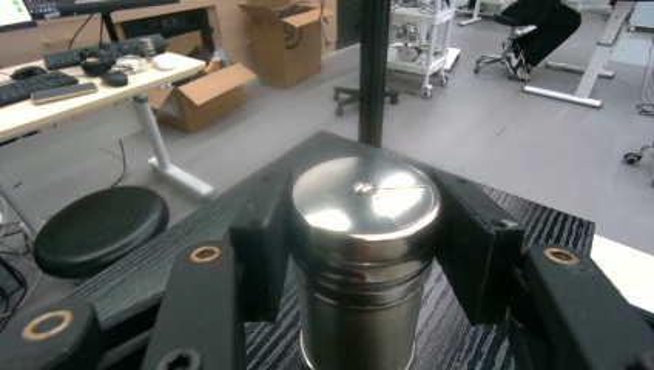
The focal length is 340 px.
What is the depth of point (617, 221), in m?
1.410
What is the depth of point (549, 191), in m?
1.573
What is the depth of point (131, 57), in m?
1.158
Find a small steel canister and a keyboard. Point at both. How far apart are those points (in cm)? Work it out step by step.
Small steel canister: at (366, 201), depth ≈ 7.8 cm
Keyboard: at (17, 91), depth ≈ 97.6 cm
Difference in the image plane ≈ 95.9 cm
Depth difference = 97.6 - 7.8 = 89.8 cm
Straight-line distance = √(difference in the image plane² + depth difference²) = √(95.9² + 89.8²) = 131.4 cm
